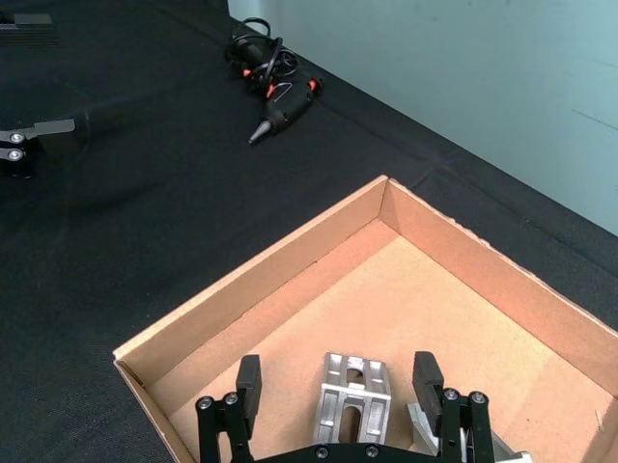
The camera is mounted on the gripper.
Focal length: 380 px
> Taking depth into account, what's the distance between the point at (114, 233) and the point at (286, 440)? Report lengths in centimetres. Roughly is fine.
18
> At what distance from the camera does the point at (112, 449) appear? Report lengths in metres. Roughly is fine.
0.19
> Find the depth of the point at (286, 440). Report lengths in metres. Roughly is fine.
0.19
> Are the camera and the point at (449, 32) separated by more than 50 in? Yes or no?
no
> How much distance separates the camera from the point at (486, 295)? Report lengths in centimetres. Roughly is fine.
25
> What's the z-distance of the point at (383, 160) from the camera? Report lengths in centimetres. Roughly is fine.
34
